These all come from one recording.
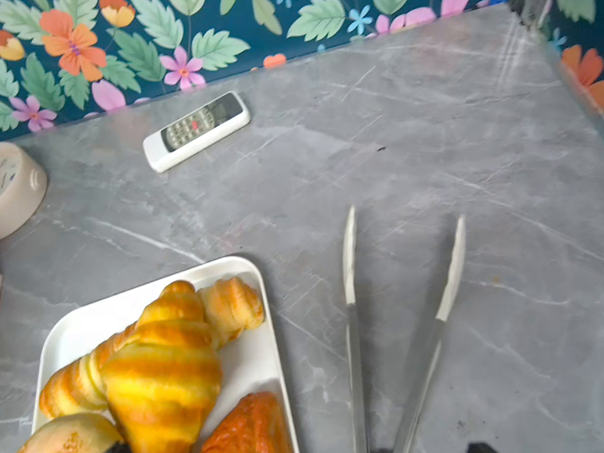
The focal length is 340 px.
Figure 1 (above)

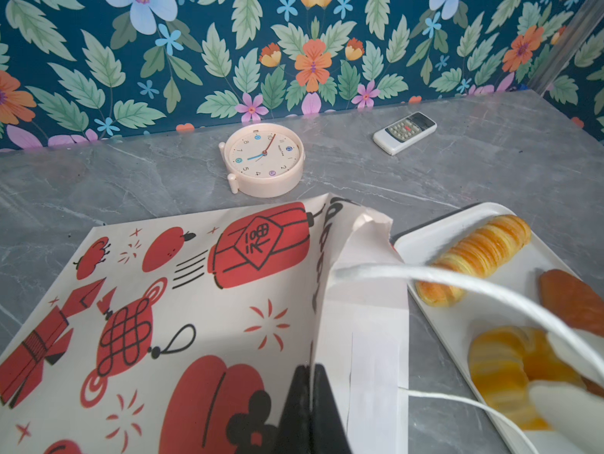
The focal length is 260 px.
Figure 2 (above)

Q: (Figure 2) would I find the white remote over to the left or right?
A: right
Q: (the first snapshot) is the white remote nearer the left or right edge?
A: left
